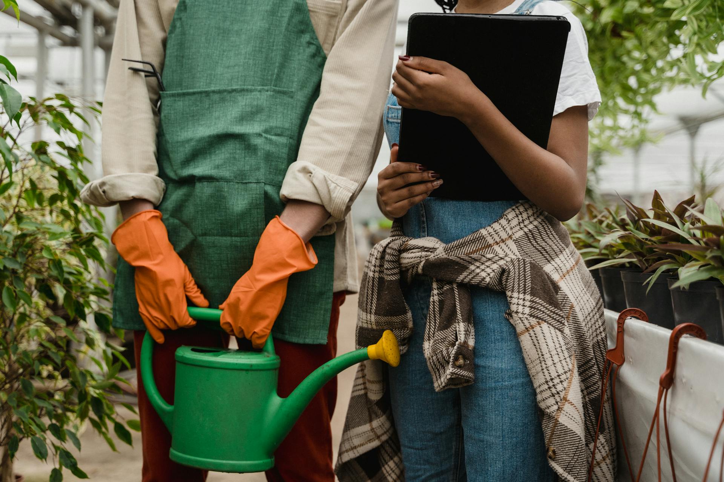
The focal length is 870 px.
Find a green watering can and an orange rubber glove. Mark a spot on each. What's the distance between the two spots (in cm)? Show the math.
Green watering can: pixel (240, 392), depth ≈ 145.8 cm
Orange rubber glove: pixel (157, 273), depth ≈ 150.5 cm
Offset across the image ≈ 24.8 cm
Depth offset = 150.5 − 145.8 = 4.7 cm
Total distance = √(offset across the image² + depth offset²) = √(24.8² + 4.7²) = 25.2 cm
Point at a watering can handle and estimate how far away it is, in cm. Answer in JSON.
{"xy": [149, 361], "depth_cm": 157.0}
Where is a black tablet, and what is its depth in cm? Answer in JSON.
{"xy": [501, 77], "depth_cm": 127.7}
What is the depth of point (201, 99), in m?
1.580
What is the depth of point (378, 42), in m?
1.575
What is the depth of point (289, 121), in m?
1.563
